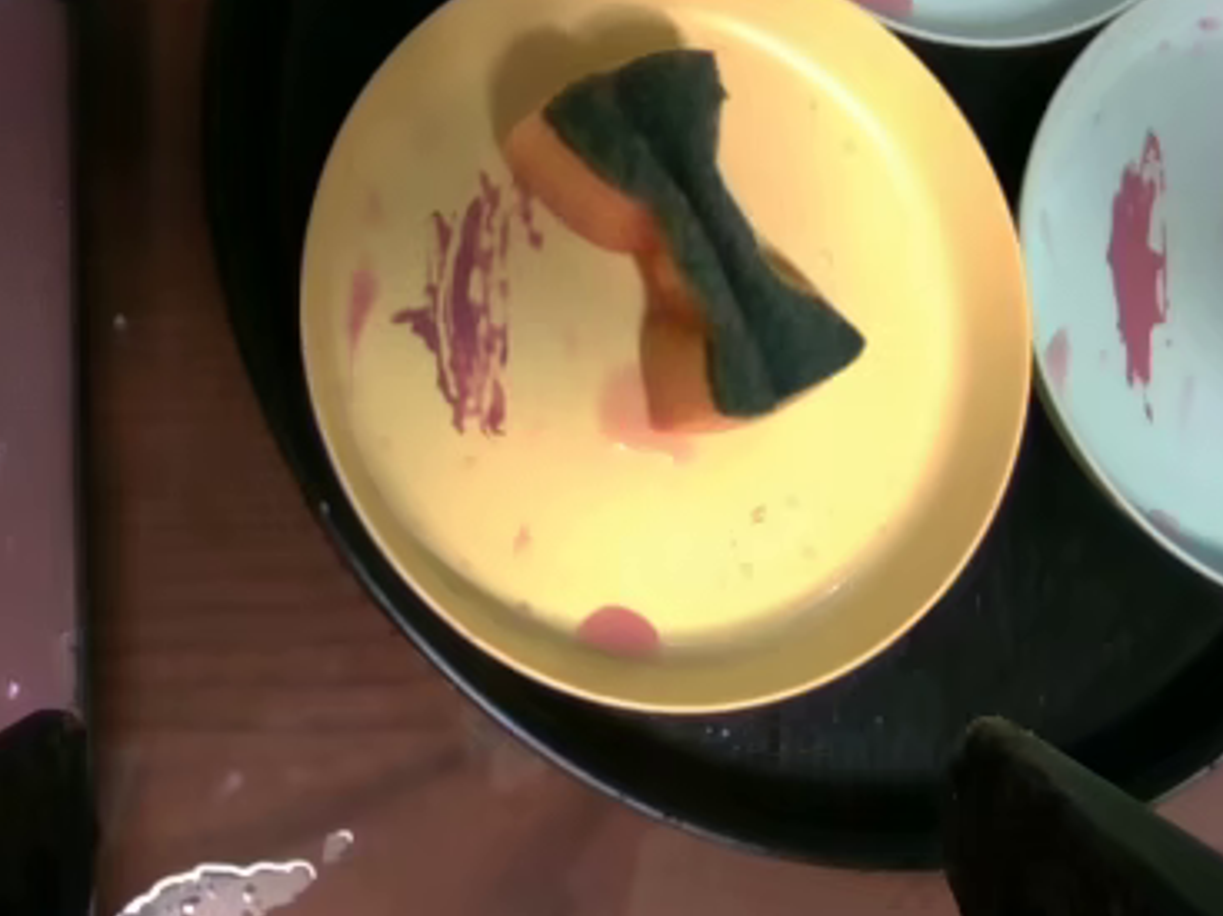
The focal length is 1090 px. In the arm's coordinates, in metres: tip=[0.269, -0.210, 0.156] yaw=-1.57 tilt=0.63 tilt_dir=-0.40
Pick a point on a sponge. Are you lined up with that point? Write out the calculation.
Sponge: pixel (698, 231)
Spot straight below the gripper: (328, 614)
Error right in the picture ≈ 0.075 m
Error up in the picture ≈ 0.085 m
Picture right, in the arm's axes = (cos(yaw), sin(yaw)) = (cos(-1.57), sin(-1.57)) = (0.001, -1.000)
Picture up, in the arm's axes = (-sin(yaw), cos(yaw)) = (1.000, 0.001)
Move = error right × picture right + error up × picture up = 0.075 × (0.001, -1.000) + 0.085 × (1.000, 0.001) = (0.085, -0.075) m
Target = tip + move = (0.269, -0.210) + (0.085, -0.075) = (0.354, -0.285) m
Distance to move = √(0.085² + (-0.075)²) = 0.113 m
Lined up (within 0.02 m)? 0.113 ≥ 0.02, so no
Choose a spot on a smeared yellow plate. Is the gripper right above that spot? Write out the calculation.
Smeared yellow plate: pixel (781, 524)
Spot straight below the gripper: (328, 614)
Error right in the picture ≈ 0.111 m
Error up in the picture ≈ 0.021 m
Picture right, in the arm's axes = (cos(yaw), sin(yaw)) = (cos(-1.57), sin(-1.57)) = (0.001, -1.000)
Picture up, in the arm's axes = (-sin(yaw), cos(yaw)) = (1.000, 0.001)
Move = error right × picture right + error up × picture up = 0.111 × (0.001, -1.000) + 0.021 × (1.000, 0.001) = (0.021, -0.111) m
Target = tip + move = (0.269, -0.210) + (0.021, -0.111) = (0.290, -0.321) m
Distance to move = √(0.021² + (-0.111)²) = 0.113 m
Lined up (within 0.02 m)? 0.113 ≥ 0.02, so no
